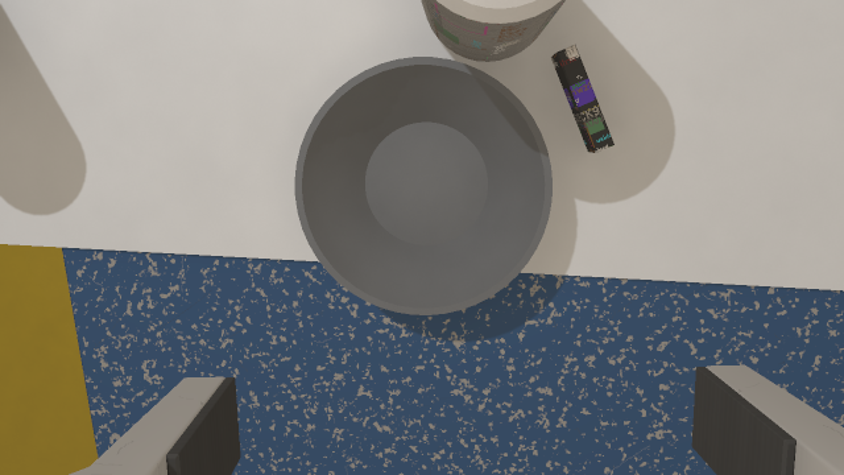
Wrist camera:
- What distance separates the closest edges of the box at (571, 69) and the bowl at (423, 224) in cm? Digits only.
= 2.8
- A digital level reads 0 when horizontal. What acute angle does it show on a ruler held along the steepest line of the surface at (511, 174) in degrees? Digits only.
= 51
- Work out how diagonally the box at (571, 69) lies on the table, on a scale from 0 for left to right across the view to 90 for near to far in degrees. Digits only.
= 67
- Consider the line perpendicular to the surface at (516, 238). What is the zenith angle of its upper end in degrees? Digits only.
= 54
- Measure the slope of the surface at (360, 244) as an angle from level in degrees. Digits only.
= 51
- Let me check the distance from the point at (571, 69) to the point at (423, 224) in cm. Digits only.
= 11.0
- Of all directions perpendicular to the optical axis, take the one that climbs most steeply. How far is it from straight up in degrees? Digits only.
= 80
